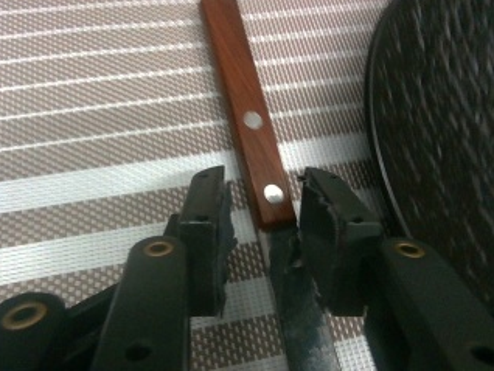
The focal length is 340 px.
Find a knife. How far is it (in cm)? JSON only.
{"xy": [257, 145], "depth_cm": 11.2}
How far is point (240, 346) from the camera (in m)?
0.097
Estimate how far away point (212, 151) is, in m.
0.121
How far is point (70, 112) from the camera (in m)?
0.122
